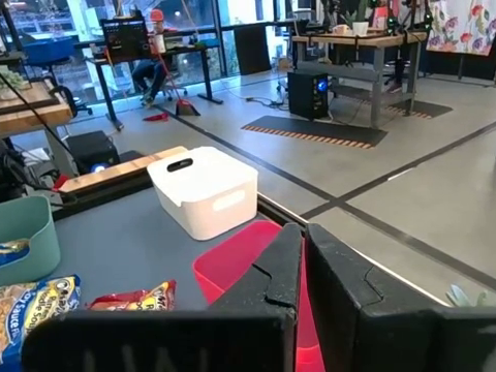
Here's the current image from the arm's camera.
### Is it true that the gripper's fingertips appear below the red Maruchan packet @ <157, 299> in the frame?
no

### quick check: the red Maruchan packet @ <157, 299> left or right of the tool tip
left

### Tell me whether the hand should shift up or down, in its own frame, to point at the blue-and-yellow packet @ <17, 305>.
down

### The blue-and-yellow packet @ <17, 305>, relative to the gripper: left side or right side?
left

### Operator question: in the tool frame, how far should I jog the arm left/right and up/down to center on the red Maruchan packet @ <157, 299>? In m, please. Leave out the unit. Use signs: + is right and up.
[-0.151, -0.213]

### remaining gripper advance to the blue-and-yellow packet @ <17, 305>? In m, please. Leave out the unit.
0.224

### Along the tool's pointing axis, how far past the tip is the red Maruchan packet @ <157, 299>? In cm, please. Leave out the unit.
23.0

